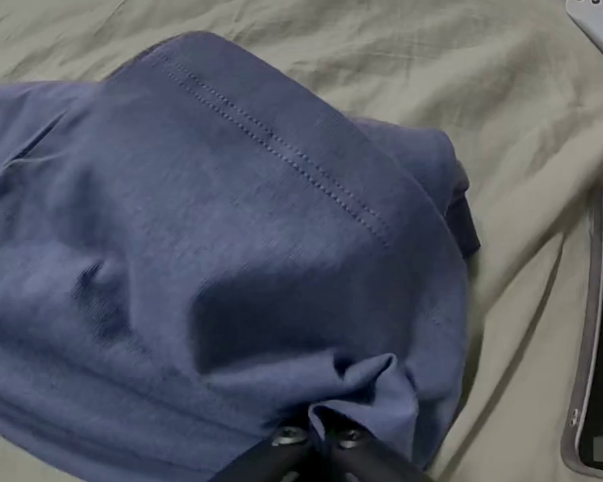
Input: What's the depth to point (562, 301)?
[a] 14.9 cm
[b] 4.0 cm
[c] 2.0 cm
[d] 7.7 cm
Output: a
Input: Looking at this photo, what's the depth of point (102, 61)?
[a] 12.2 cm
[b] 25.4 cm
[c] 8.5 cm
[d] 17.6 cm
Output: d
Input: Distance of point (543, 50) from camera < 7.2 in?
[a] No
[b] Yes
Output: a
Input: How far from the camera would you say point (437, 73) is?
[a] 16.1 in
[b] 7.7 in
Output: b
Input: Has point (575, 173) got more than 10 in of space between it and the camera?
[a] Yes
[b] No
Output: b
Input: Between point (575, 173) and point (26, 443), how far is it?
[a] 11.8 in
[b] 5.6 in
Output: a
